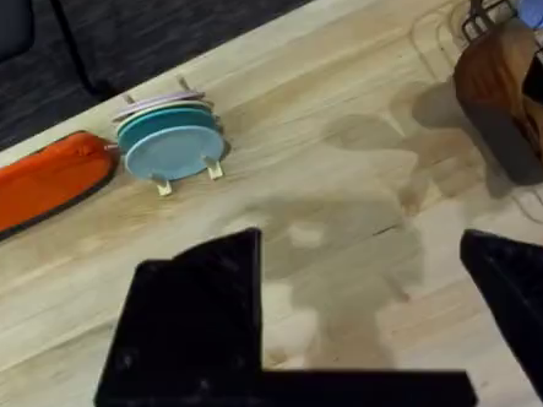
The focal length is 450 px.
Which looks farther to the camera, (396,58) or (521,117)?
(396,58)

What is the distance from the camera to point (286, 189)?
0.571m

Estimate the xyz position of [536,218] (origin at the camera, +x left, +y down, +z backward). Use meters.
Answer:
(-0.320, 0.019, -0.547)

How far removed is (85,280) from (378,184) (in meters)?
0.394

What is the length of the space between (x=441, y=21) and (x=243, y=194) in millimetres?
345

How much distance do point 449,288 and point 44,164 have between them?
0.495 metres

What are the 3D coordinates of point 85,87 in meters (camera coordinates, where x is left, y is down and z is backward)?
(0.654, -0.406, -1.560)

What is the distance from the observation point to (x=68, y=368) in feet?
1.808

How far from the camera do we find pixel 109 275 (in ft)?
1.861

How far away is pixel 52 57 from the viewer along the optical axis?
5.319 ft

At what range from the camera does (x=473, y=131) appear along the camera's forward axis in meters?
0.569

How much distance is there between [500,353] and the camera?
52.5 centimetres

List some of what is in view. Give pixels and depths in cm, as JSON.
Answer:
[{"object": "table", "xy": [363, 222], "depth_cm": 55.8}]

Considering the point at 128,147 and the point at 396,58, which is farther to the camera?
the point at 396,58

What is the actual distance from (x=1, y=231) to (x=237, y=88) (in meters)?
0.355

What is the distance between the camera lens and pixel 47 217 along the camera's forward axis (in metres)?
0.585

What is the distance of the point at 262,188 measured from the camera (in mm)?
573

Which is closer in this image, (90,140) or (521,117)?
(521,117)
